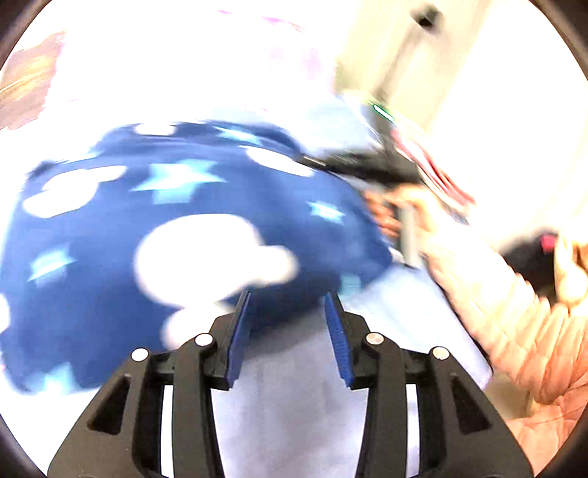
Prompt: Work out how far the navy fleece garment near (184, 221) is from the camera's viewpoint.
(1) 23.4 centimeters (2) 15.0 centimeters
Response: 2

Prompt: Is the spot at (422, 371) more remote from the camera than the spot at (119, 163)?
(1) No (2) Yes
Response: 1

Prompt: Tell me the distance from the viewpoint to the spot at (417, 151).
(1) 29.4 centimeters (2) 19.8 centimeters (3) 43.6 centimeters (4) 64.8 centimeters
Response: 3

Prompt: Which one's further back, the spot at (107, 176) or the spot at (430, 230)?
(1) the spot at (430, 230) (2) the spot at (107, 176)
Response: 1

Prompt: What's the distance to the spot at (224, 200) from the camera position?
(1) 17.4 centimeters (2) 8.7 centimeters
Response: 1

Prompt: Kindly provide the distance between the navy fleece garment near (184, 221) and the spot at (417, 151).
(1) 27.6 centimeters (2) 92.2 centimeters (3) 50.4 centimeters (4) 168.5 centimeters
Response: 3

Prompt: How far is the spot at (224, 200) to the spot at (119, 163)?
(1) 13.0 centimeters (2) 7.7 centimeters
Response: 1

